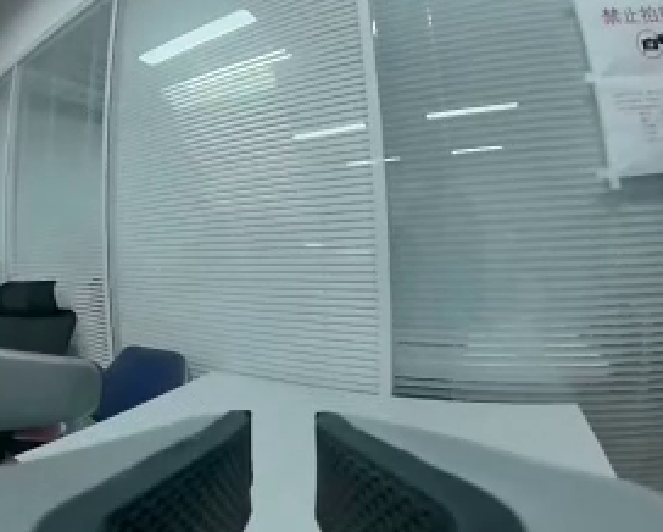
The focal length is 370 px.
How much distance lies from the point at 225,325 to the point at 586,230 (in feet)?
3.225

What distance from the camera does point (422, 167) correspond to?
2.792ft

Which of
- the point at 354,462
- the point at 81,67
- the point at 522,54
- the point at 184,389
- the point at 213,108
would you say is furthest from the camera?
the point at 81,67

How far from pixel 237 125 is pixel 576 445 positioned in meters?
1.134

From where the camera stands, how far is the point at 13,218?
1641 mm

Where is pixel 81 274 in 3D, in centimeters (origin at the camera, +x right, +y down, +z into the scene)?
(-107.4, 5.5, 136.2)

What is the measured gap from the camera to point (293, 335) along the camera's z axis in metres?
1.002

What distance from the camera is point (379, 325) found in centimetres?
90.4

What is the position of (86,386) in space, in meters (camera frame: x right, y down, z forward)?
(-0.098, 0.051, 0.126)

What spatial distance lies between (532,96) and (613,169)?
0.783 ft

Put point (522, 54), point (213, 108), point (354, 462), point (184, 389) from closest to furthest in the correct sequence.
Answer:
point (354, 462) → point (522, 54) → point (184, 389) → point (213, 108)

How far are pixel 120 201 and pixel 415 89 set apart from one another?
1114 millimetres

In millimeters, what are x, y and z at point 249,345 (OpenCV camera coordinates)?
(-238, 238, 1057)

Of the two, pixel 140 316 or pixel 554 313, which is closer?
pixel 554 313

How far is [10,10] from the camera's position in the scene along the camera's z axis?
5.445ft

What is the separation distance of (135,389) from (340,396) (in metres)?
0.611

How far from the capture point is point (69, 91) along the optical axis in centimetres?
137.3

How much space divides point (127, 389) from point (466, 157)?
113.8cm

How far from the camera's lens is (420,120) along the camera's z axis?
84.2 centimetres

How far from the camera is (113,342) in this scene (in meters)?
1.274

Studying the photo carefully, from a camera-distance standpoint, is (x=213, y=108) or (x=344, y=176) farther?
(x=213, y=108)

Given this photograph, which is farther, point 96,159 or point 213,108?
point 96,159

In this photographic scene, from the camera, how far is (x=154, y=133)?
1.156m
